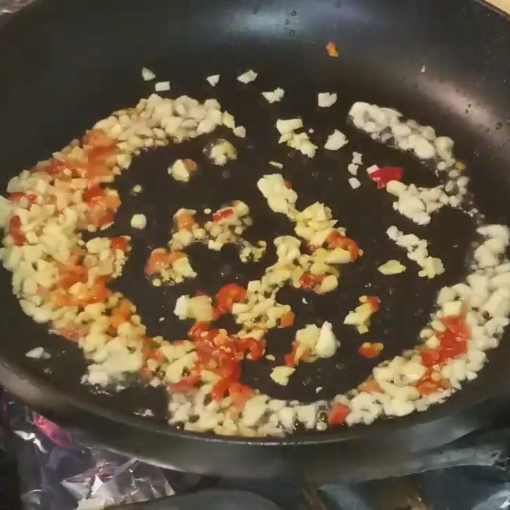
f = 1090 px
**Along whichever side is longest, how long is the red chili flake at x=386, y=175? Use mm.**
14 millimeters

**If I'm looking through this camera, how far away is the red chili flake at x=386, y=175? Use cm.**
47.3 centimeters

